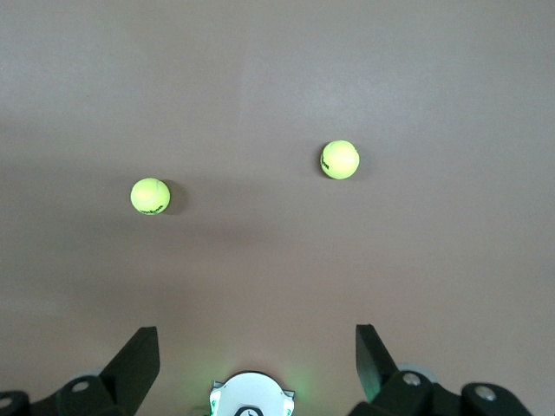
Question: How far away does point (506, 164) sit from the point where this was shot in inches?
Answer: 24.7 inches.

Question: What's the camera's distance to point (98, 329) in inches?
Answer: 28.8 inches.

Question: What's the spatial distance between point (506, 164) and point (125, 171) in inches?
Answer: 28.7 inches.

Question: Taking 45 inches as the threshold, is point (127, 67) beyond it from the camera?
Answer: No.

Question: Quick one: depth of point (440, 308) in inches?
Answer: 27.5 inches.

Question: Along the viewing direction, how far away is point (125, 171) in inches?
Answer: 25.5 inches.

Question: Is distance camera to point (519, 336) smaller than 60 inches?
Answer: Yes.

